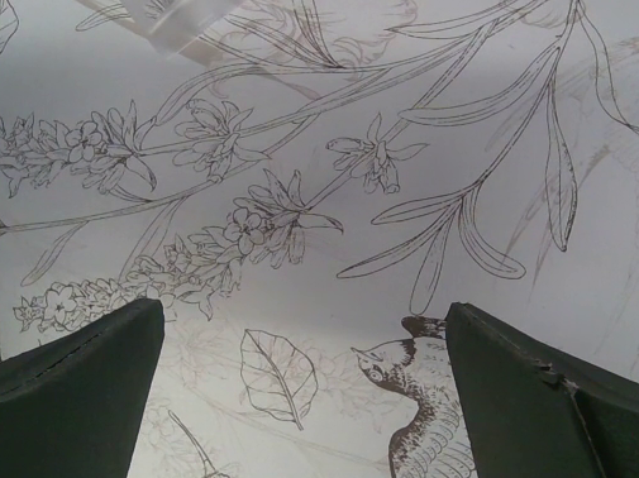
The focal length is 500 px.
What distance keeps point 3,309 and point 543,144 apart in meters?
0.275

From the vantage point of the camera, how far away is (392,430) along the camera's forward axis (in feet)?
0.701

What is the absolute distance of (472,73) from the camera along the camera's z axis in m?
0.237

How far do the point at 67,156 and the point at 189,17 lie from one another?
0.097m

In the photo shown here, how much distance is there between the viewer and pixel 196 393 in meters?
0.228

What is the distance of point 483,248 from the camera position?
22.2 cm

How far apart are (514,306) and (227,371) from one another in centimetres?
13.2

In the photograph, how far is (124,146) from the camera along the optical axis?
25.5 centimetres

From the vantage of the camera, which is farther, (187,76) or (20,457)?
(187,76)

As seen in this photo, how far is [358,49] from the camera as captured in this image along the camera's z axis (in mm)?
247

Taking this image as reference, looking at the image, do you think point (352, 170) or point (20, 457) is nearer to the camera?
point (20, 457)

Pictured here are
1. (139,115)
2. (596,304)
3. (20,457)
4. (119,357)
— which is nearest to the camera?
(20,457)

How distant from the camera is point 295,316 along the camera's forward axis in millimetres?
228

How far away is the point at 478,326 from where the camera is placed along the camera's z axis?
0.124 metres

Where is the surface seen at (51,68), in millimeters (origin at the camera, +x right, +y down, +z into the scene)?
(-146, -93, 269)

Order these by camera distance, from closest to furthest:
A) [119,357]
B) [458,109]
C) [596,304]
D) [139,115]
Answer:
[119,357] → [596,304] → [458,109] → [139,115]

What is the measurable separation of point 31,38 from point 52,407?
0.862ft

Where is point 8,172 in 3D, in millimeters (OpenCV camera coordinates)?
(-166, -36, 262)

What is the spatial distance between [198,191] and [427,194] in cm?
11.0

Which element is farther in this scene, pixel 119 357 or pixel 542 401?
pixel 119 357

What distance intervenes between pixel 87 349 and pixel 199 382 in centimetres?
13.7

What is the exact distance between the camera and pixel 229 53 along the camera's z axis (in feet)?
0.839

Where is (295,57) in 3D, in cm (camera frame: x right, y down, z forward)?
(-1.2, -9.1, 25.0)
